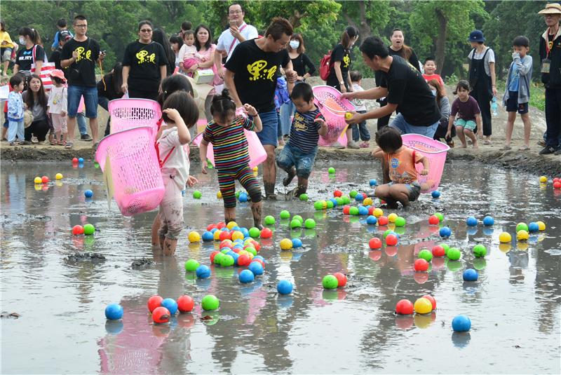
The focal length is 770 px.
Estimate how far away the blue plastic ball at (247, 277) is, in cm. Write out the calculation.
Edges: (238, 276), (255, 276)
Real span ≈ 12.8 cm
Span in the image = 255 - 238 = 17 px
Depth = focal length × real span / span in the image = 770 × 12.8 / 17 = 579.8 cm
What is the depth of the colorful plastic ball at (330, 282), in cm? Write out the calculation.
Edges: (321, 281), (338, 281)
Real span ≈ 12.1 cm
Span in the image = 338 - 321 = 17 px
Depth = focal length × real span / span in the image = 770 × 12.1 / 17 = 548.1 cm
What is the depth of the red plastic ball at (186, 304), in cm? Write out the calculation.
Edges: (177, 303), (194, 303)
Real span ≈ 11.7 cm
Span in the image = 194 - 177 = 17 px
Depth = focal length × real span / span in the image = 770 × 11.7 / 17 = 529.9 cm
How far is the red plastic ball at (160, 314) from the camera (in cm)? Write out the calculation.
Edges: (151, 315), (170, 315)
Real span ≈ 12.2 cm
Span in the image = 170 - 151 = 19 px
Depth = focal length × real span / span in the image = 770 × 12.2 / 19 = 494.4 cm
